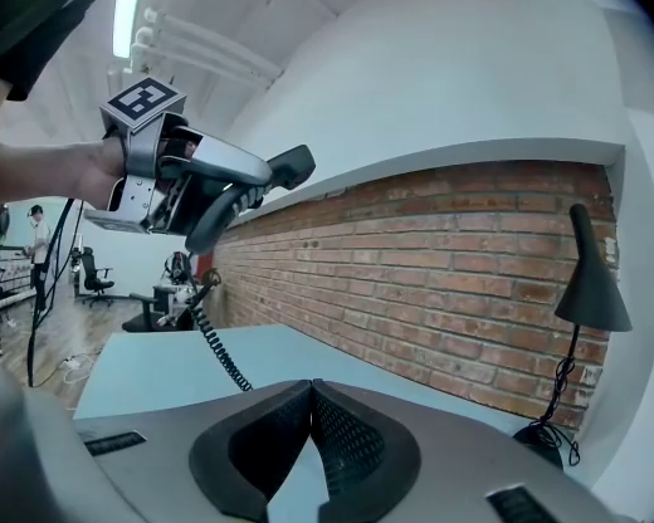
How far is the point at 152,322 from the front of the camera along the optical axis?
141.2cm

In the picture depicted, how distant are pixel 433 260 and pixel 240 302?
4.620 feet

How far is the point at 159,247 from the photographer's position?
2.81 metres

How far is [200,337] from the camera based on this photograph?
0.63m

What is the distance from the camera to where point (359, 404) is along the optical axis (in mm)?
73

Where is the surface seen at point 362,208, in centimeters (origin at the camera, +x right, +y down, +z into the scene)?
(14.4, -21.6, 75.6)

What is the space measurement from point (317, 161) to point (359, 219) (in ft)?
1.00

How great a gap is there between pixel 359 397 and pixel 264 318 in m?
1.19

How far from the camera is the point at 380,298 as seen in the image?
0.65m

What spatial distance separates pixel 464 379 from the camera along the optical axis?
411mm

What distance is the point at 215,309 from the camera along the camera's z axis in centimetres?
193.7

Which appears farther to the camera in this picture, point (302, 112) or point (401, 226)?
point (302, 112)

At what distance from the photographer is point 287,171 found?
20.9cm

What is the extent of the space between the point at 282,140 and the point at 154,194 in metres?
1.14

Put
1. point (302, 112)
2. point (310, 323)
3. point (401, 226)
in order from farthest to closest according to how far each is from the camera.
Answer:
point (302, 112)
point (310, 323)
point (401, 226)

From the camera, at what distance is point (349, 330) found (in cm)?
71.0

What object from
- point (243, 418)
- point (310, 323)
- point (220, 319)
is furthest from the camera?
point (220, 319)

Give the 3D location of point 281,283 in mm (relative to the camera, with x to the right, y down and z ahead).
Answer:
(-266, 126, 1073)

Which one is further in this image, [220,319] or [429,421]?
[220,319]

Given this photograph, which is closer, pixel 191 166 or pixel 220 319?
pixel 191 166

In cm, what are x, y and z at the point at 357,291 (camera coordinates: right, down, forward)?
(11.8, 11.2, 71.4)

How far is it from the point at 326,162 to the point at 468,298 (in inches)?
27.01

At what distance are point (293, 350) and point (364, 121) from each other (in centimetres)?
90.4
